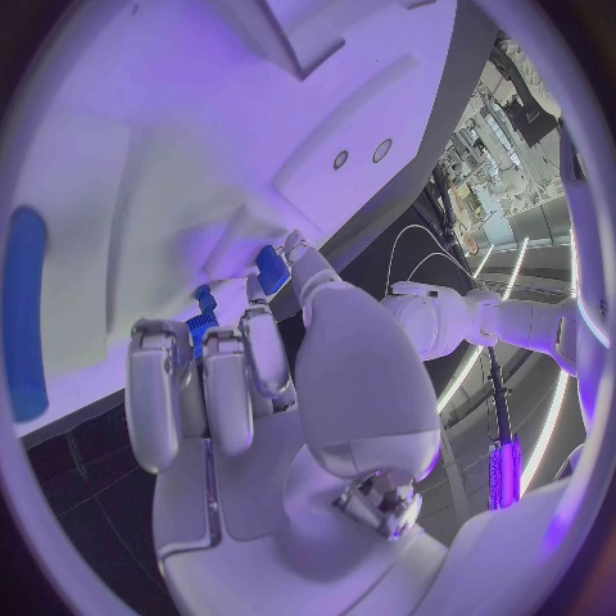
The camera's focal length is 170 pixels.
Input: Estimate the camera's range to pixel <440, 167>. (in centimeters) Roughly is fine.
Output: About 43 cm.
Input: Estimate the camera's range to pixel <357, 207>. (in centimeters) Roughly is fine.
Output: About 20 cm.
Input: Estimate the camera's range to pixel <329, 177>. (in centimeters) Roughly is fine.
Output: About 11 cm.
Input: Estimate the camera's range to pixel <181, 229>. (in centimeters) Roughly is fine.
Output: About 7 cm.
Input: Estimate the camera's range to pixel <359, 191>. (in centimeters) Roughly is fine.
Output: About 16 cm.
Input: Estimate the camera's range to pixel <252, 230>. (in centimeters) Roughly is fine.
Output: About 11 cm.
